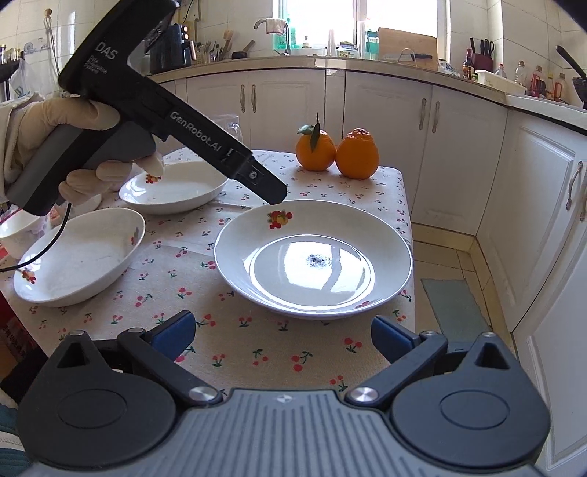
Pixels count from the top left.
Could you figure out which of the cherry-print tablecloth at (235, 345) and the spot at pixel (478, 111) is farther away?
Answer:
the spot at pixel (478, 111)
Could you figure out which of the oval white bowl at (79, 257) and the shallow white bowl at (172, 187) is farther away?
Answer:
the shallow white bowl
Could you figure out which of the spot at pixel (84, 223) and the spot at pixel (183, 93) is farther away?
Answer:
the spot at pixel (183, 93)
